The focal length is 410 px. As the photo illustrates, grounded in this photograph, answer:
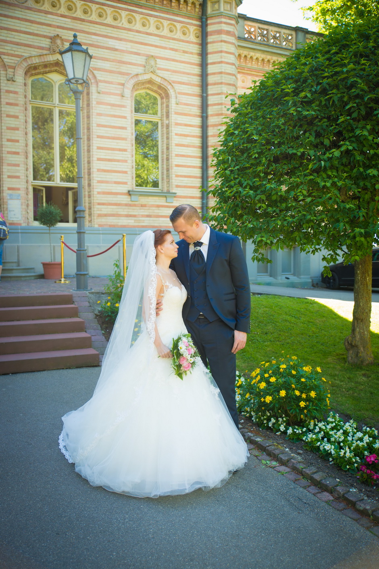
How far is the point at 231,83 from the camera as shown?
14.1 meters

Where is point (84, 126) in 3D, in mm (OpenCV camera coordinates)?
(-3283, -4965, 13008)

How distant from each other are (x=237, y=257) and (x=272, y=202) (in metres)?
2.22

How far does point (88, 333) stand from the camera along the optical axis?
7332mm

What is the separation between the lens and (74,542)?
269 centimetres

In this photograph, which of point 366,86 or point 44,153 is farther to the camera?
point 44,153

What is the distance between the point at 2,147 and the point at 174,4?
293 inches

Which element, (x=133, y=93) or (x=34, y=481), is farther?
(x=133, y=93)

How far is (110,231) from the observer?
13086 millimetres

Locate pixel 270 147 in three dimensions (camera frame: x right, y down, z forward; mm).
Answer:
(1076, -1812, 5488)

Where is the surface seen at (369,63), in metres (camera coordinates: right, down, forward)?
(2.15, -2.64, 4.94)

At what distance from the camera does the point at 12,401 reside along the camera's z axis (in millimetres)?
5156

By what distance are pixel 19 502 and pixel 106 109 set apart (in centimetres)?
1220

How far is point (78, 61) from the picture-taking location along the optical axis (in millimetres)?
8672

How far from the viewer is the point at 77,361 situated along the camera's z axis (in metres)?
6.61

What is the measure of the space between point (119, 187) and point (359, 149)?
9.41 metres

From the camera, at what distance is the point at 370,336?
7535 mm

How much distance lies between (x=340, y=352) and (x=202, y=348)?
414 cm

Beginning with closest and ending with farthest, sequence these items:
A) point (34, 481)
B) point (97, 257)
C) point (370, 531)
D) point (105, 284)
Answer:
point (370, 531) < point (34, 481) < point (105, 284) < point (97, 257)

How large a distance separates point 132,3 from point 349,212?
11.9 metres

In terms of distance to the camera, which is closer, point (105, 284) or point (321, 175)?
point (321, 175)

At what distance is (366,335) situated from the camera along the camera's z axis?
6414 millimetres

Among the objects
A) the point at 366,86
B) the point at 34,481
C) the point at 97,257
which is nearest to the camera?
the point at 34,481
